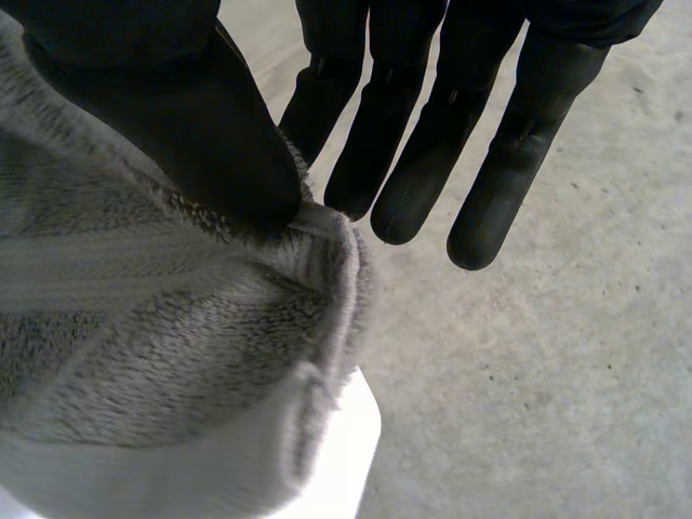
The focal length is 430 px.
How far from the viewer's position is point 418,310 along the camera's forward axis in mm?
730

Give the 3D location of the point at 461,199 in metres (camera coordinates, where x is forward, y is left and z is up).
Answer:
(0.674, -0.188, 0.089)

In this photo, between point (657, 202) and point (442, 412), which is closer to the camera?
point (657, 202)

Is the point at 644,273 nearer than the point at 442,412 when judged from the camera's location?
Yes

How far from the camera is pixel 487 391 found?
72.6 centimetres

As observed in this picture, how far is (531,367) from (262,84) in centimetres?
65.1

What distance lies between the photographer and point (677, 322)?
621mm

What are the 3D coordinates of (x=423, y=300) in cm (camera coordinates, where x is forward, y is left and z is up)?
(72.4, -13.7, -7.5)

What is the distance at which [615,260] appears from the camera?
0.63 meters

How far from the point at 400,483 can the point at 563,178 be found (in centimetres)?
61.8

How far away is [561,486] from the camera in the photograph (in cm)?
71.9

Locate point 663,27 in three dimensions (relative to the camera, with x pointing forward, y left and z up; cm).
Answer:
(55.7, -42.3, 30.1)

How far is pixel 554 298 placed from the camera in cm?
66.4

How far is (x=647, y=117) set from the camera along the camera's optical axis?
58.1 cm

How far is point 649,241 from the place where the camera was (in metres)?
0.61

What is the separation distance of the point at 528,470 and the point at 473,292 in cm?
33.4

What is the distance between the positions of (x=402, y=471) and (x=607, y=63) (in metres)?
0.75

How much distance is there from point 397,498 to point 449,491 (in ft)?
0.34

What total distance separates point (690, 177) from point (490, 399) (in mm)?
444

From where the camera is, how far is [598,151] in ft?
1.99
